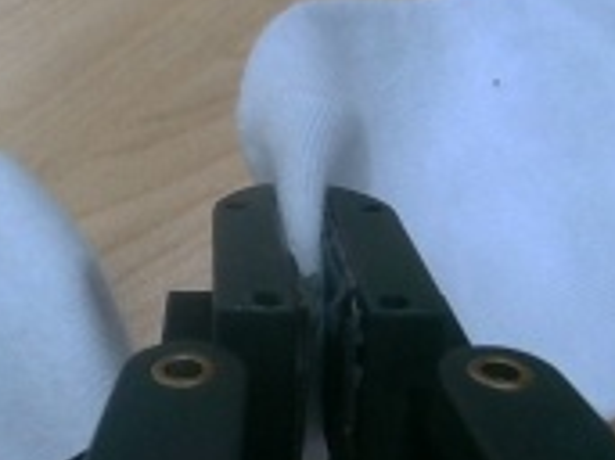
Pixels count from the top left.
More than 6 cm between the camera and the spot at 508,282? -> yes
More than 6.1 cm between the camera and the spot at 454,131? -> yes
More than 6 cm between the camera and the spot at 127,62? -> yes
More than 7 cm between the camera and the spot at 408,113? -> yes
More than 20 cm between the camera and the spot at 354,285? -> no
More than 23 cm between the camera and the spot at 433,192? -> no
